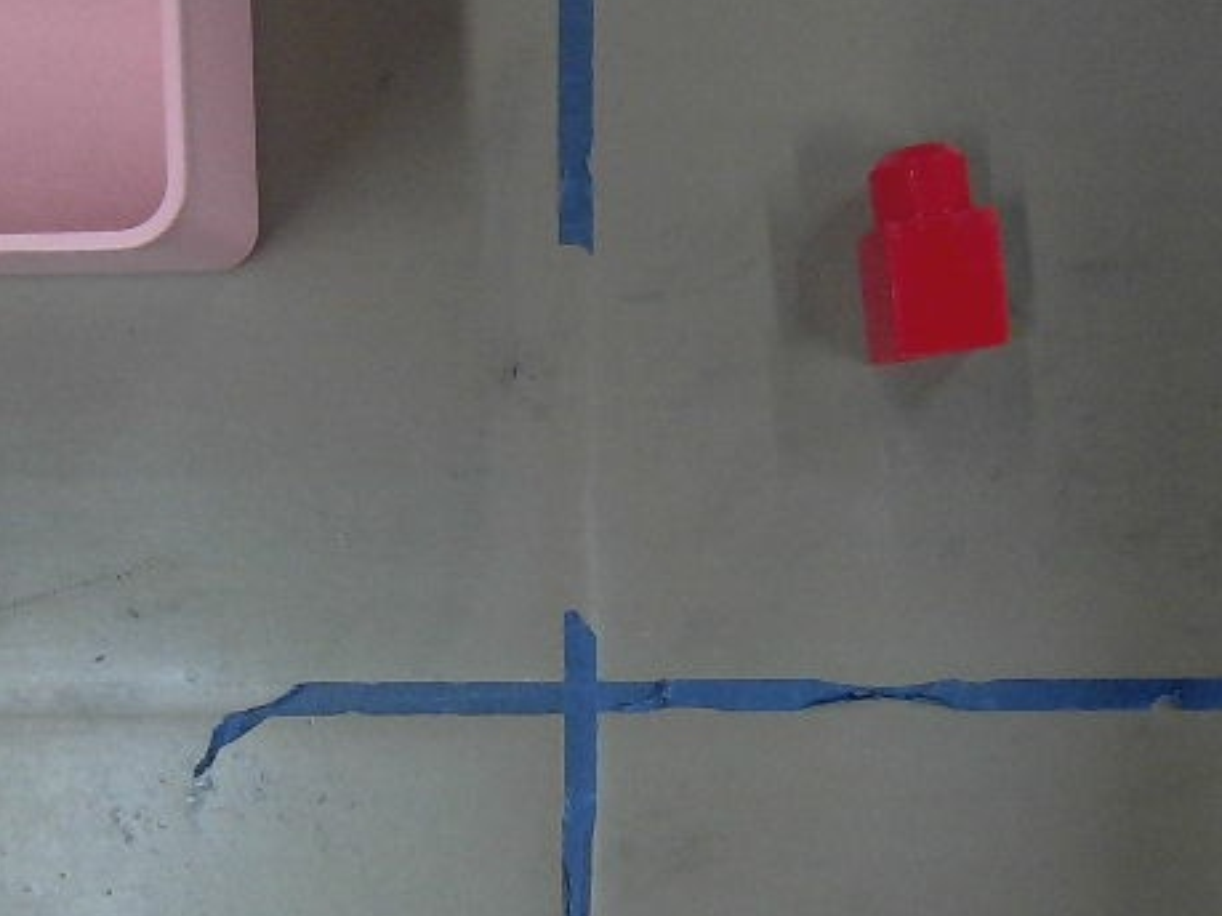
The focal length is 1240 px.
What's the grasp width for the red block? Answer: 3.9 centimeters
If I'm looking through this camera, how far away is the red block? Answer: 32.9 centimeters
